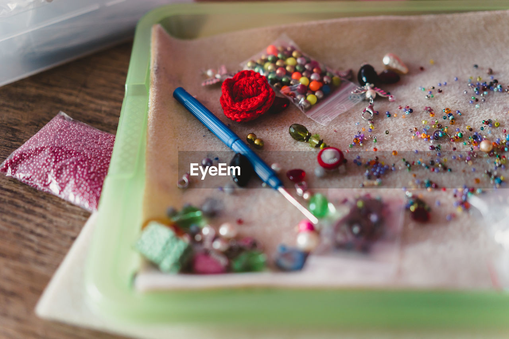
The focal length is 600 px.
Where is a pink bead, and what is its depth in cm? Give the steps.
Pixel: (208, 264)
Edge pixels: (193, 263), (225, 265)
Size in the image = sqrt((225 - 193)^2 + (265 - 263)^2) = 32 px
Actual size: about 1.5 cm
Depth = focal length * actual size / size in the image = 600 * 1.5 / 32 = 28.1 cm
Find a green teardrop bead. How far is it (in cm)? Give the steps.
Pixel: (189, 217)
Edge pixels: (171, 217), (203, 217)
Size in the image = 203 - 171 = 32 px
Actual size: about 1.6 cm
Depth = focal length * actual size / size in the image = 600 * 1.6 / 32 = 30.0 cm
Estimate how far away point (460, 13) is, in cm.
38.4
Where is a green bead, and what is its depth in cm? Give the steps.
Pixel: (164, 247)
Edge pixels: (142, 231), (185, 264)
Size in the image = sqrt((185 - 142)^2 + (264 - 231)^2) = 54 px
Actual size: about 2.5 cm
Depth = focal length * actual size / size in the image = 600 * 2.5 / 54 = 27.8 cm
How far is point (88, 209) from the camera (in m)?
0.32
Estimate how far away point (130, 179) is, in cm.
30.7
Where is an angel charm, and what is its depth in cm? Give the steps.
Pixel: (372, 92)
Edge pixels: (352, 90), (393, 96)
Size in the image = sqrt((393 - 352)^2 + (96 - 90)^2) = 41 px
Actual size: about 2.5 cm
Depth = focal length * actual size / size in the image = 600 * 2.5 / 41 = 36.6 cm
